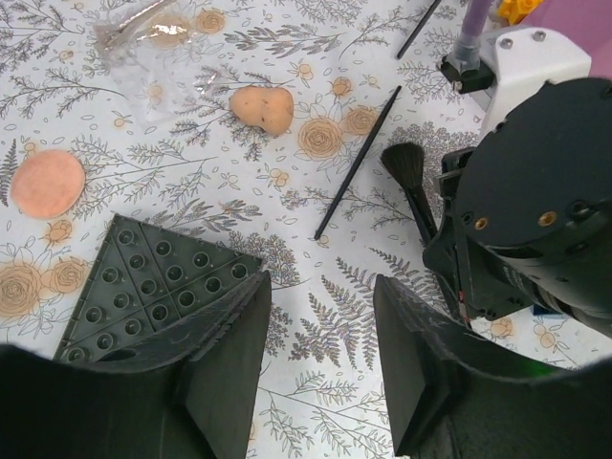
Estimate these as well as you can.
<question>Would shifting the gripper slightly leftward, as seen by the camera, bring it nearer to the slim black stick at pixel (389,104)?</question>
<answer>No</answer>
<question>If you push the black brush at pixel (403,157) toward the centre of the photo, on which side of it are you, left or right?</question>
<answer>Right</answer>
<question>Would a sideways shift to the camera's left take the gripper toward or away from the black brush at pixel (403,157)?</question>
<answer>Away from</answer>
